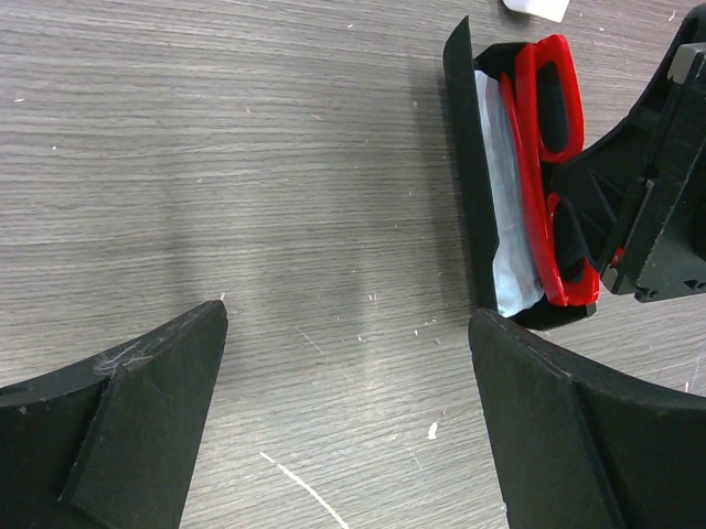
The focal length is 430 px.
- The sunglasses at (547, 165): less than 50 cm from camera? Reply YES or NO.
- YES
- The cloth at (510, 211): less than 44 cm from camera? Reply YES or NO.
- YES
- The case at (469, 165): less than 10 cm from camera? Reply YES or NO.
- NO
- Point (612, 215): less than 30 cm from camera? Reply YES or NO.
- YES
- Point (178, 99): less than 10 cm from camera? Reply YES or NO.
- NO
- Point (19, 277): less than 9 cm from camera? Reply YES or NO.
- NO
